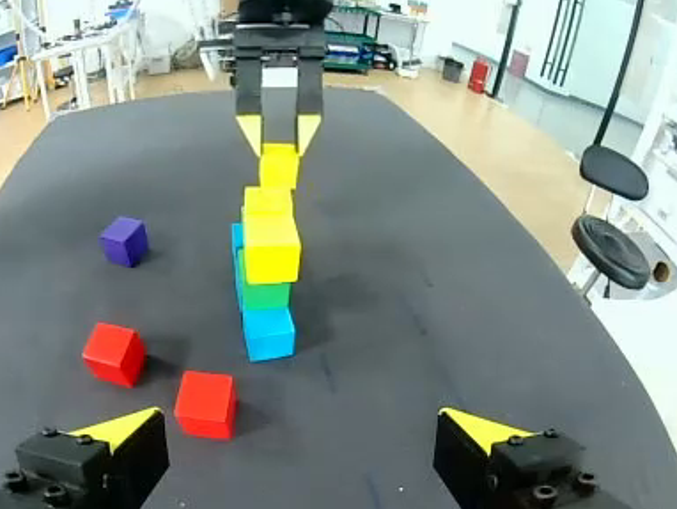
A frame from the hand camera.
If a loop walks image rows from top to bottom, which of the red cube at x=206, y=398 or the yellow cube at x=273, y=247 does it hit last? The red cube.
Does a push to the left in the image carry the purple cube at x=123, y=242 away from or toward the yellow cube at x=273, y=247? Away from.
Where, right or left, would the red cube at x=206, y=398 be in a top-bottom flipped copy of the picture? Left.
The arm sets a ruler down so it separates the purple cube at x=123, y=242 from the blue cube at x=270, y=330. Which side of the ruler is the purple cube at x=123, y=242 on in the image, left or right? Left.
